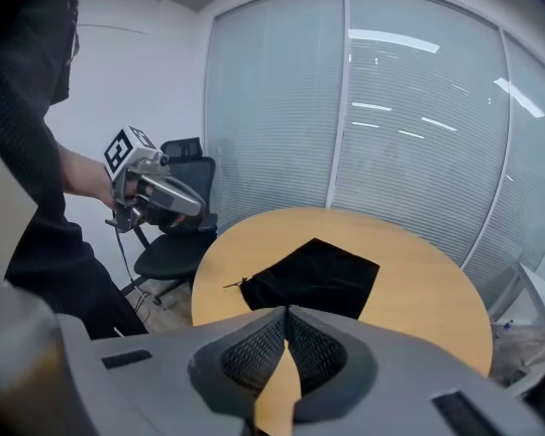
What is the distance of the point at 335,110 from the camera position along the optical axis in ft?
2.434

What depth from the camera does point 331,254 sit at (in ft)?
1.455

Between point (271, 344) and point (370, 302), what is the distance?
1.076ft

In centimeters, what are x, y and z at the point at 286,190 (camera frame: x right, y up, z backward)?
(9.4, 19.7, -106.7)

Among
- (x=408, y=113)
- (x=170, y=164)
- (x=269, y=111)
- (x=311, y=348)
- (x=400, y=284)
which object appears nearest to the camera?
(x=311, y=348)

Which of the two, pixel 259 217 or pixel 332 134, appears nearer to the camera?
pixel 259 217

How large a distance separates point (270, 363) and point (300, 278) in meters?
0.298

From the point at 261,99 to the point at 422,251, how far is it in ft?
4.176

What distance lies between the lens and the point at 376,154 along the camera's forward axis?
717 mm

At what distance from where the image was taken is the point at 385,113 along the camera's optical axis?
61.9cm

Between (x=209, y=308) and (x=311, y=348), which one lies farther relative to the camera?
(x=209, y=308)

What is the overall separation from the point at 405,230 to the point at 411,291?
528 millimetres

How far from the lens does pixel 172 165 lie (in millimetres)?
1043

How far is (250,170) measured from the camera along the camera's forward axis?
114.7cm

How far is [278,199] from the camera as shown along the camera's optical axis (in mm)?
1122

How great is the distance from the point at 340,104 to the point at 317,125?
183 mm

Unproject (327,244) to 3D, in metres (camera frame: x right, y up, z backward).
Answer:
(0.190, -0.092, -0.499)

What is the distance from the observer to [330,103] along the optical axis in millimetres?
739

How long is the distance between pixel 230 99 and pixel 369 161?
108.6cm

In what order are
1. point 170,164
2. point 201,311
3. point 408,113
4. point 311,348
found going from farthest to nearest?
point 170,164 → point 408,113 → point 201,311 → point 311,348

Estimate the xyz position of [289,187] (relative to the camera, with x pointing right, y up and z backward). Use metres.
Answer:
(0.113, 0.215, -1.048)

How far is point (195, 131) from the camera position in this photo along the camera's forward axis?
1173 millimetres

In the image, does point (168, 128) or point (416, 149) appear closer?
point (416, 149)
